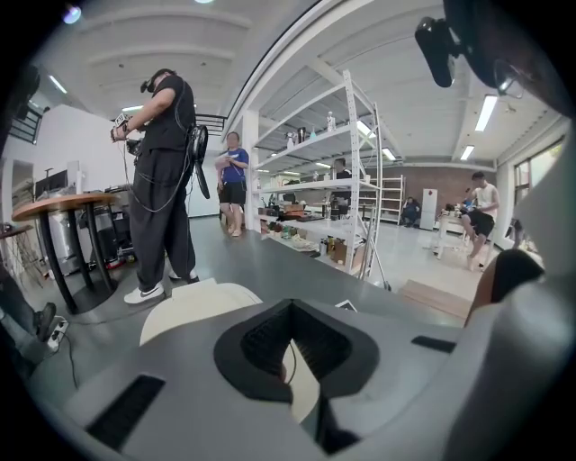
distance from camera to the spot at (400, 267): 163 centimetres
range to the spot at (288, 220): 176 centimetres
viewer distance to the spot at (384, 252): 219 centimetres
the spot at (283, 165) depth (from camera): 205 centimetres
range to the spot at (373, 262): 144 centimetres
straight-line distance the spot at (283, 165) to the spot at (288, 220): 97 centimetres
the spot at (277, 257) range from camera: 138 centimetres
